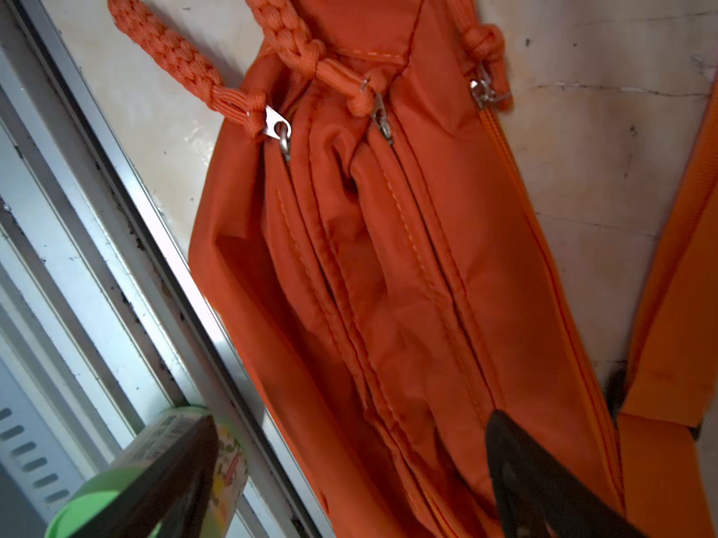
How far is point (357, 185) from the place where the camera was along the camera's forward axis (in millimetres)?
119

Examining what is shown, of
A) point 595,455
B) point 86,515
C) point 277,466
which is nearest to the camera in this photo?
point 86,515

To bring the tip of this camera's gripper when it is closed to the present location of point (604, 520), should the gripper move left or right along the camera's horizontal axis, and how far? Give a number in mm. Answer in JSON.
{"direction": "right", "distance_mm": 49}

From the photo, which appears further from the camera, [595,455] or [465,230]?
[595,455]

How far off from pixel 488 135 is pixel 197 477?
0.487 feet

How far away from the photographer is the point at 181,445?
0.081 metres

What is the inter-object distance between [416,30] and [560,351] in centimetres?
13.7

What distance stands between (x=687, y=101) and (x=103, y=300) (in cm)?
28.1

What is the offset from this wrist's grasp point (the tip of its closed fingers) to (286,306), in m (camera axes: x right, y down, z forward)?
(-0.029, -0.034, 0.038)

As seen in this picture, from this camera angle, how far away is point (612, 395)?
0.163 m

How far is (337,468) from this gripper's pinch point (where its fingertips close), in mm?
51

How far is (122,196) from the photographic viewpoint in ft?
0.474

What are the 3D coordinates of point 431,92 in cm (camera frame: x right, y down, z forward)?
(2.7, -6.1, 11.3)

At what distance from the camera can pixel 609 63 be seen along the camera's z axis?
0.422 ft

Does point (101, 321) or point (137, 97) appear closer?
point (137, 97)

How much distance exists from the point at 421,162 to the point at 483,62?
4.3 centimetres

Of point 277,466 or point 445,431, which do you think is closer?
point 445,431

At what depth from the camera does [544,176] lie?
0.139 meters

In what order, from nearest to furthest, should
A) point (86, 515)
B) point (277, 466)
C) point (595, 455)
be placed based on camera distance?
point (86, 515) < point (595, 455) < point (277, 466)

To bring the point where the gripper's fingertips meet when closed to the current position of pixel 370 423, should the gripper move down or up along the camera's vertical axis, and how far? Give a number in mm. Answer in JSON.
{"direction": "down", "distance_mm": 20}

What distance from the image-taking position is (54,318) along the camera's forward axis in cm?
15.1

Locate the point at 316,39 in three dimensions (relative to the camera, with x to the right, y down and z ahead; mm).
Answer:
(-15, -75, 104)

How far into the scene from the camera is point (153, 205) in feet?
0.471

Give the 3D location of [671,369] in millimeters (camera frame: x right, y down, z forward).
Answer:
(149, 45, 152)

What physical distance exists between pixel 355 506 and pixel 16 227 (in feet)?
0.679

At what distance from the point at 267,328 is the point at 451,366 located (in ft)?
0.271

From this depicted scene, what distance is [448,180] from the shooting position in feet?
0.387
